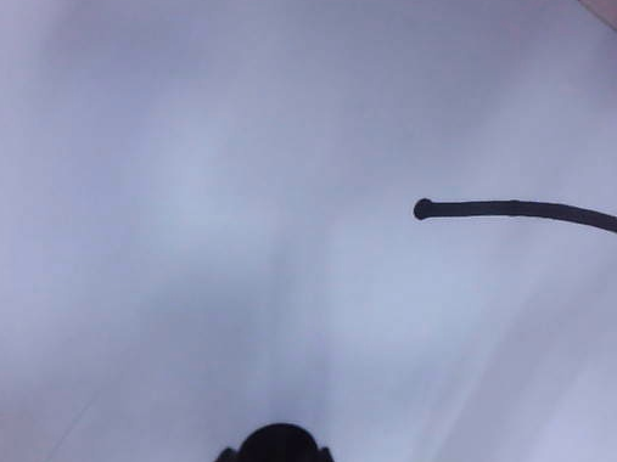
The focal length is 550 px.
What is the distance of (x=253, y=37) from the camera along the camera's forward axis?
15.2 cm

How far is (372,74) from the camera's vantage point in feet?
0.482

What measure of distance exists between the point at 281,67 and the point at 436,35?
41mm

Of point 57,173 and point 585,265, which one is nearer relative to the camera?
point 585,265

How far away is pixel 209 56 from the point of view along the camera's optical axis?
15.5cm

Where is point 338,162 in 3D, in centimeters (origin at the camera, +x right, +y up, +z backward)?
(0.8, 1.9, -15.2)

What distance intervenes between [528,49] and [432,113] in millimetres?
28

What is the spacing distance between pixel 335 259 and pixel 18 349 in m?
0.106

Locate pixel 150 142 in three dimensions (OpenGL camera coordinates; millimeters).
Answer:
(-45, 25, -161)

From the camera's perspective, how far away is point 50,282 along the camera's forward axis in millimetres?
174

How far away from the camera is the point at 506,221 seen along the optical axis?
145 millimetres

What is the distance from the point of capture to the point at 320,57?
14.9 centimetres

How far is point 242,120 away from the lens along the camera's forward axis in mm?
155

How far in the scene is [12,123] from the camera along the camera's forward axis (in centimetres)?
16.9

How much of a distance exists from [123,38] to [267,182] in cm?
5.7

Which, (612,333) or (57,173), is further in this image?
(57,173)

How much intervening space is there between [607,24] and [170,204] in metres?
0.124

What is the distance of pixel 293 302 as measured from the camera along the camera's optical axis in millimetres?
160

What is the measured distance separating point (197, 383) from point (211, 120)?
7.8cm

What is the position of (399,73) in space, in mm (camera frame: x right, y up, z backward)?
(24, 41, -145)
